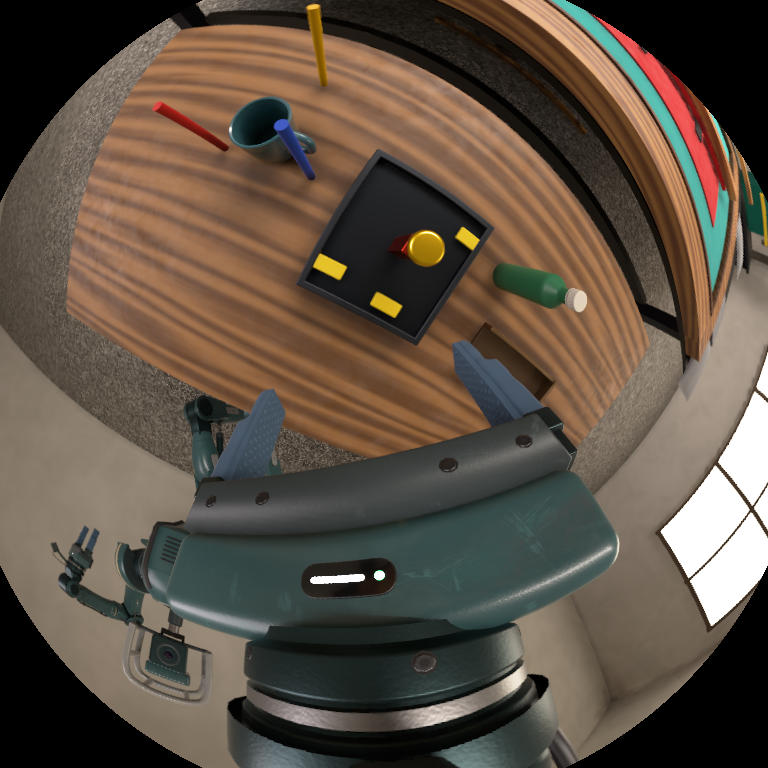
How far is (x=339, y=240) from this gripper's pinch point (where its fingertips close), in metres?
0.229

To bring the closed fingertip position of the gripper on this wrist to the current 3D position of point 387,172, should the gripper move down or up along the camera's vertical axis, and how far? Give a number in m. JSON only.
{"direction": "up", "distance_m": 0.265}

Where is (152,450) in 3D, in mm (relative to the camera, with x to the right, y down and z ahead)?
(-1855, 533, 1407)

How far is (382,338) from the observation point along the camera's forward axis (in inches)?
16.14

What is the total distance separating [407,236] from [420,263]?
0.058 m

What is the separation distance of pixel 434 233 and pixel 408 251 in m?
0.027

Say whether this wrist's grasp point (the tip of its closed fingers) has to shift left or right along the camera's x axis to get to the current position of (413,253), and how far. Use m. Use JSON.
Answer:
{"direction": "right", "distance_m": 0.036}

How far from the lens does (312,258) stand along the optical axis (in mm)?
285

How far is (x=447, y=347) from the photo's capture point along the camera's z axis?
0.432 m

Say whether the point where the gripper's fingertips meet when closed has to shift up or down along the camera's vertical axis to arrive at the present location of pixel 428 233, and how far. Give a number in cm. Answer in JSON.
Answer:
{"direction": "up", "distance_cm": 11.8}

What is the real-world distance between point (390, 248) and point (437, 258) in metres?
0.119

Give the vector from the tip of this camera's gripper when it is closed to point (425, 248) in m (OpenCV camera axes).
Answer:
(0.046, -0.107, 0.033)

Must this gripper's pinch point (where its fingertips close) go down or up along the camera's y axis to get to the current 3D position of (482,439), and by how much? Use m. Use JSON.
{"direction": "down", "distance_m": 0.017}

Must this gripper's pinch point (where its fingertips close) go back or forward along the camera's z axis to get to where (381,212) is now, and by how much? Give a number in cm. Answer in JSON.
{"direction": "forward", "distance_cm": 12.2}

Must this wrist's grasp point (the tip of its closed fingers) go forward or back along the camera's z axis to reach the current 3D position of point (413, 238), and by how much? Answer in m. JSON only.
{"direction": "forward", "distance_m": 0.028}

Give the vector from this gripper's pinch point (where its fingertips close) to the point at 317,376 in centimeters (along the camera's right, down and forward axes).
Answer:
(-10.2, -1.0, 27.7)

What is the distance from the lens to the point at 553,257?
36.2cm

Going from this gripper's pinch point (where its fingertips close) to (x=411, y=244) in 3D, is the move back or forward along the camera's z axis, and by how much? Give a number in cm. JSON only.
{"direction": "forward", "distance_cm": 3.0}

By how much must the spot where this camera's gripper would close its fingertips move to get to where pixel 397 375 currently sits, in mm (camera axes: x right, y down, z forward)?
(36, -12, 296)

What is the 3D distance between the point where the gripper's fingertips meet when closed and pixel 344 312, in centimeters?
25.7
